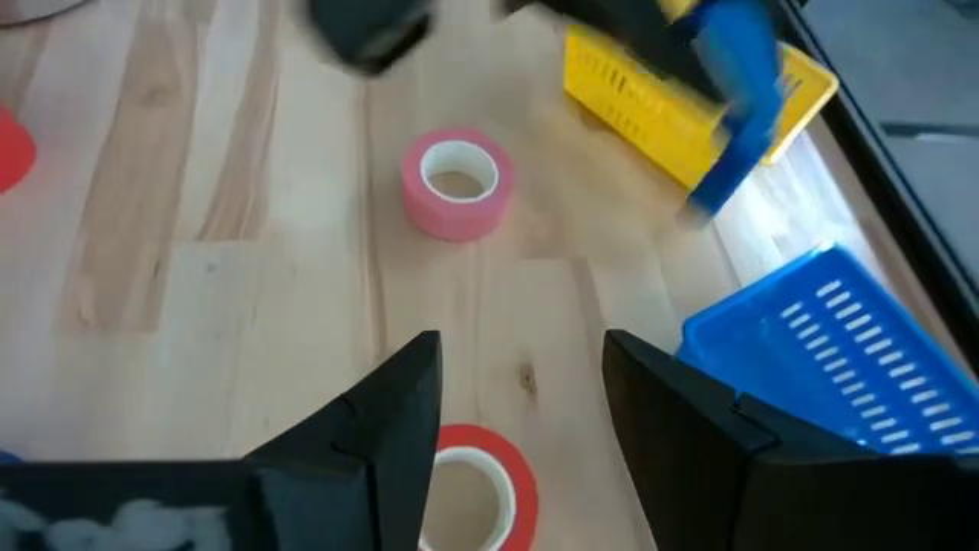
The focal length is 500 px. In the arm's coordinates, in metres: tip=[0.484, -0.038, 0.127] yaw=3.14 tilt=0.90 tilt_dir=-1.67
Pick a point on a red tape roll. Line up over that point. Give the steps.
Red tape roll: at (478, 489)
Going straight down, the gripper lands at: (478, 456)
Offset right in the picture ≈ 0.003 m
Offset up in the picture ≈ -0.009 m
Picture right, in the arm's axes = (cos(yaw), sin(yaw)) = (cos(3.14), sin(3.14)) = (-1.000, 0.002)
Picture up, in the arm's axes = (-sin(yaw), cos(yaw)) = (-0.002, -1.000)
Move = offset right × picture right + offset up × picture up = 0.003 × (-1.000, 0.002) + (-0.009) × (-0.002, -1.000) = (-0.003, 0.009) m
New position = tip + move = (0.484, -0.038) + (-0.003, 0.009) = (0.481, -0.029) m
Distance to move = √((-0.003)² + 0.009²) = 0.009 m
Lined up to begin with (within 0.02 m)? 0.009 < 0.02, so yes
